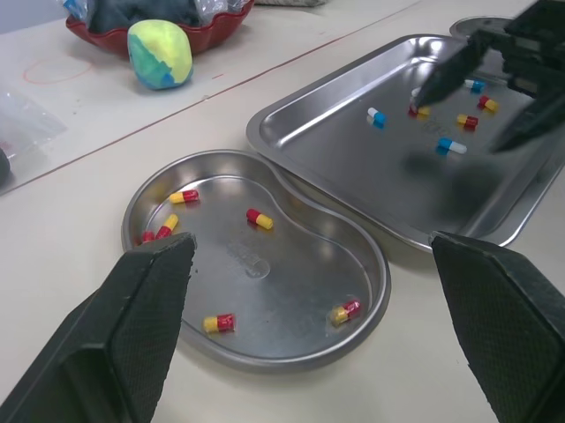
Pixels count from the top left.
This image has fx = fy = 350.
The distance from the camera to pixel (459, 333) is 85 millimeters.
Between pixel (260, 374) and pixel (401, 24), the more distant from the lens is pixel (401, 24).
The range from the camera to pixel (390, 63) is 387 millimeters.
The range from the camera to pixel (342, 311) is 183 millimeters.
